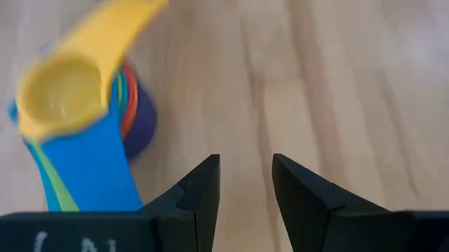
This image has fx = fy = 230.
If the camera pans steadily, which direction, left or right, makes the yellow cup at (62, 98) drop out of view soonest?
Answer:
Right
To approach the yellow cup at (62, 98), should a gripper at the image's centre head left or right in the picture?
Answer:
Left
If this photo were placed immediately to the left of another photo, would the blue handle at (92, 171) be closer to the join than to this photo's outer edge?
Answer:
No
